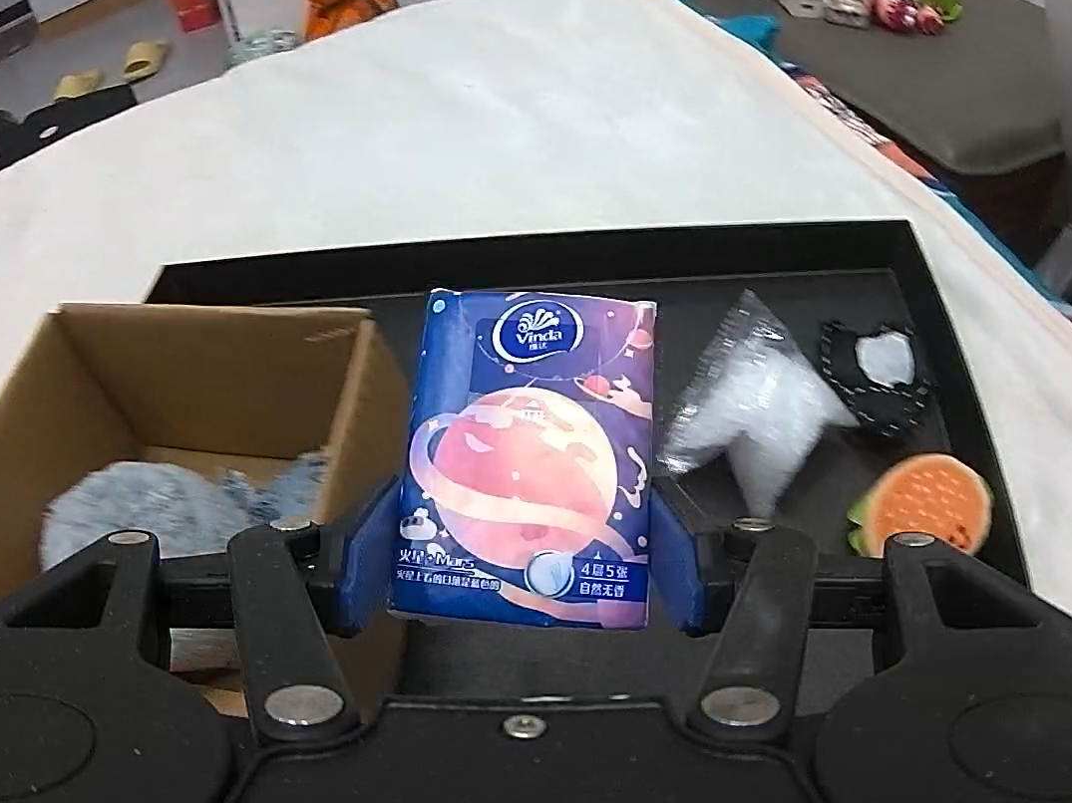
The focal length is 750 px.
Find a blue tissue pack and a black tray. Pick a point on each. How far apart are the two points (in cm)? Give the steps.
Blue tissue pack: pixel (523, 498), depth ≈ 12.4 cm
Black tray: pixel (855, 273), depth ≈ 36.4 cm
Difference in the image plane ≈ 18.2 cm
Depth difference = 36.4 − 12.4 = 24.0 cm
Total distance = √(difference in the image plane² + depth difference²) = √(18.2² + 24.0²) = 30.1 cm
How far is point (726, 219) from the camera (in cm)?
41.4
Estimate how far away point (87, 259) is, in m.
0.477
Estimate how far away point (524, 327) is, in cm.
13.7
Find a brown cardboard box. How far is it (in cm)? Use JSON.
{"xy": [212, 391], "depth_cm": 29.0}
